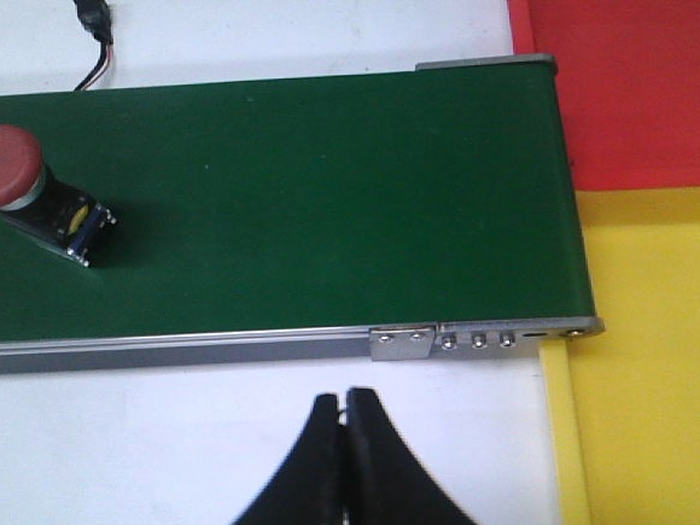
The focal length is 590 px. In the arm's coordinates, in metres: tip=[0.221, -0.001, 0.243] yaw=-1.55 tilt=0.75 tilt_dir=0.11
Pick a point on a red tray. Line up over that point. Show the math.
Red tray: at (645, 65)
Going straight down, the gripper lands at: (390, 489)
Error right in the image ~ 0.183 m
Error up in the image ~ 0.268 m
Image right, in the arm's axes = (cos(yaw), sin(yaw)) = (cos(-1.55), sin(-1.55)) = (0.021, -1.000)
Image up, in the arm's axes = (-sin(yaw), cos(yaw)) = (1.000, 0.021)
Move = error right * image right + error up * image up = 0.183 * (0.021, -1.000) + 0.268 * (1.000, 0.021) = (0.272, -0.177) m
Goal = tip + move = (0.221, -0.001) + (0.272, -0.177) = (0.493, -0.178) m
Distance to move = sqrt(0.272**2 + (-0.177)**2) = 0.325 m
Already lined up (within 0.02 m)? 0.325 >= 0.02, so no
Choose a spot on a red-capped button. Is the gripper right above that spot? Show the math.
Red-capped button: at (1, 157)
Going straight down, the gripper lands at: (390, 489)
Error right in the image ~ -0.146 m
Error up in the image ~ 0.122 m
Image right, in the arm's axes = (cos(yaw), sin(yaw)) = (cos(-1.55), sin(-1.55)) = (0.021, -1.000)
Image up, in the arm's axes = (-sin(yaw), cos(yaw)) = (1.000, 0.021)
Move = error right * image right + error up * image up = -0.146 * (0.021, -1.000) + 0.122 * (1.000, 0.021) = (0.119, 0.149) m
Goal = tip + move = (0.221, -0.001) + (0.119, 0.149) = (0.340, 0.148) m
Distance to move = sqrt(0.119**2 + 0.149**2) = 0.191 m
Lined up (within 0.02 m)? 0.191 >= 0.02, so no
